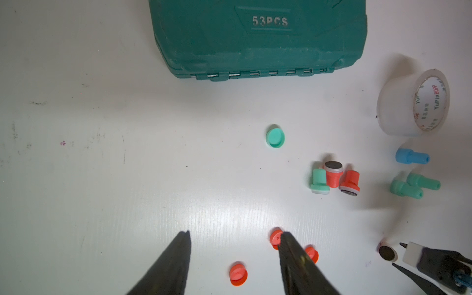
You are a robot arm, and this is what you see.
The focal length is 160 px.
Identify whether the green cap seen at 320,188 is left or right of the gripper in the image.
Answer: right
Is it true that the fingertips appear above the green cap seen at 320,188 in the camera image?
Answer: no
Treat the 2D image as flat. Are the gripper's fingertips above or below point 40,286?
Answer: above
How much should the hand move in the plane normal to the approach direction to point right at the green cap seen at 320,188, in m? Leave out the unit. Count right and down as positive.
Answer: (0.13, 0.07)
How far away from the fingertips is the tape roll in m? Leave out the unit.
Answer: 0.33
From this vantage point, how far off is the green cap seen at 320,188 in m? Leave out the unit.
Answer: 0.25
